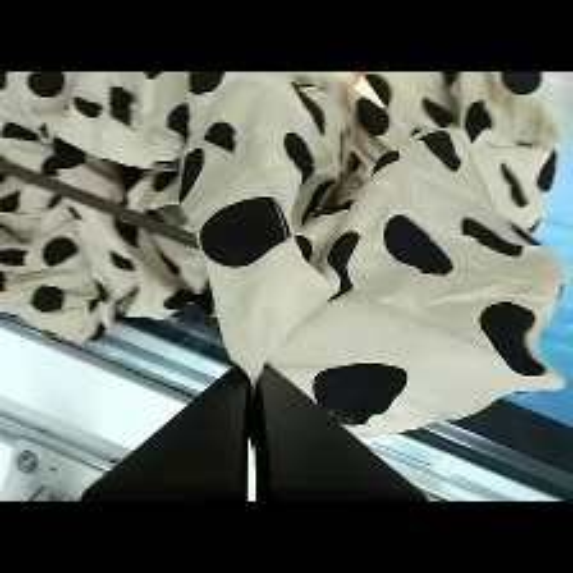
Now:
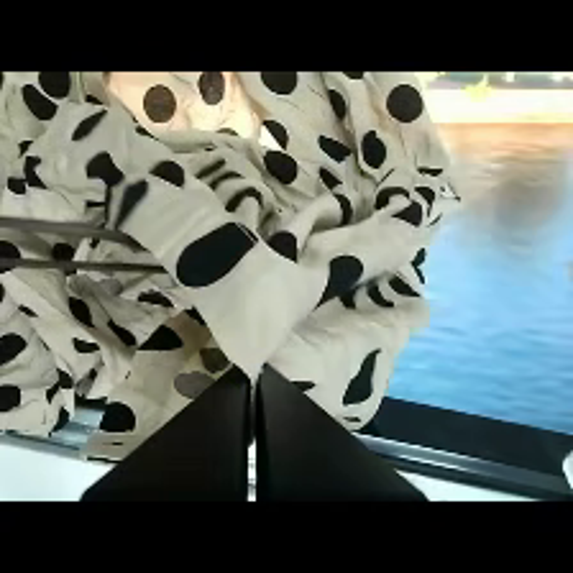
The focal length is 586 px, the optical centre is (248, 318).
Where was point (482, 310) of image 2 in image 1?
[559, 302]
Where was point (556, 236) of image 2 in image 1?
out of view
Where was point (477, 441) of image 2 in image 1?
[521, 434]
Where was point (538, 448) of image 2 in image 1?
out of view
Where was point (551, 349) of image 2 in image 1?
out of view
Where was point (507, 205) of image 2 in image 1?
out of view
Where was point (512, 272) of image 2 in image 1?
out of view
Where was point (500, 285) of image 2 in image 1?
out of view
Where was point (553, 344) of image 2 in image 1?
out of view
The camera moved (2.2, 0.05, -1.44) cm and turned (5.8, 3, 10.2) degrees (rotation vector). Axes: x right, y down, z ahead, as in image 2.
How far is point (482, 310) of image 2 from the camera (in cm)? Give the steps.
In image 1: (559, 302)
Lens distortion: small
Corrected for the turn = (559, 302) rotated by (-5.8, -3, -10.2) degrees = (518, 310)
Shift in x = 518 - 482 = 36 px
Pixels from centre = 518 - 248 = 270 px
Depth = (focal length · move right - pixels from centre · move ahead) / shift = (586 · 2.2 - 270 · (-1.44)) / 36 = (1289.2 - (-388.8)) / 36 = 1678 / 36 = 46.6 cm
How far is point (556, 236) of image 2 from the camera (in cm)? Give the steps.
In image 1: out of view, so can't triangulate
Depth by eye ≈ 45.5 cm
